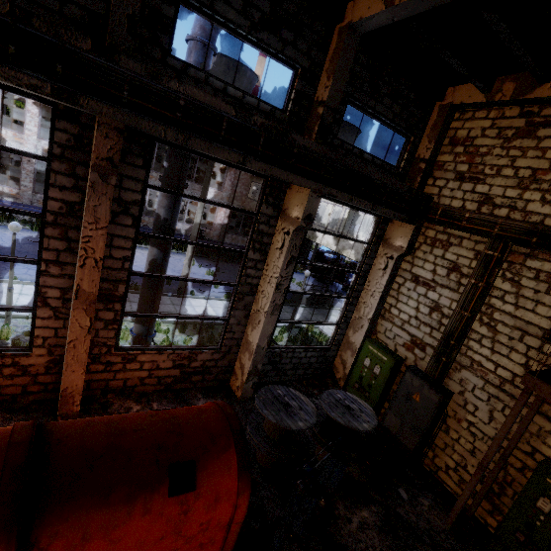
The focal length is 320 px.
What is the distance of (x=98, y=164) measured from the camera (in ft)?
18.0

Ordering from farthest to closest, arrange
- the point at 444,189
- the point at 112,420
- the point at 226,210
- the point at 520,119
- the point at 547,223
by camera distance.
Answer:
the point at 226,210 > the point at 444,189 > the point at 520,119 > the point at 547,223 > the point at 112,420

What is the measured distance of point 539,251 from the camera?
7.57 metres

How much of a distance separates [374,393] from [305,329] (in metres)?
7.62

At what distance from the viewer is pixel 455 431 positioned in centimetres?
863

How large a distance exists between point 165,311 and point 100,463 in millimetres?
10963

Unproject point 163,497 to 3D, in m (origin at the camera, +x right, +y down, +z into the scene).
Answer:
(-1.58, 3.14, 4.38)

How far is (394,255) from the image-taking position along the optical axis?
34.7 ft

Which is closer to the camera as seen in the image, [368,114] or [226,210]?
[368,114]

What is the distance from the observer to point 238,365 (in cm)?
964

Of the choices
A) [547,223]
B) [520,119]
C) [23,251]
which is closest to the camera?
[547,223]

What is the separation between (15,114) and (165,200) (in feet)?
160

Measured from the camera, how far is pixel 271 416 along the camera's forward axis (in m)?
7.04

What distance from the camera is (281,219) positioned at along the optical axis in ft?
28.3

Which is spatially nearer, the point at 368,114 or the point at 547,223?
the point at 547,223

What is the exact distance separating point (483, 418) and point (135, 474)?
328 inches

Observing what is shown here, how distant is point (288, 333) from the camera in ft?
54.2

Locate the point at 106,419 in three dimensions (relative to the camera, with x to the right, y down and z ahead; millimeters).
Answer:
(-2653, 2271, 4904)

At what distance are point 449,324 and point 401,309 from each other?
1708 millimetres

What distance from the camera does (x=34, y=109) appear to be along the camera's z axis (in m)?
20.0

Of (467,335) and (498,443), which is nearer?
(498,443)

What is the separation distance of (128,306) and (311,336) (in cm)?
916

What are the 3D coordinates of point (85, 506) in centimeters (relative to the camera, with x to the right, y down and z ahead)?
(-239, 291, 390)
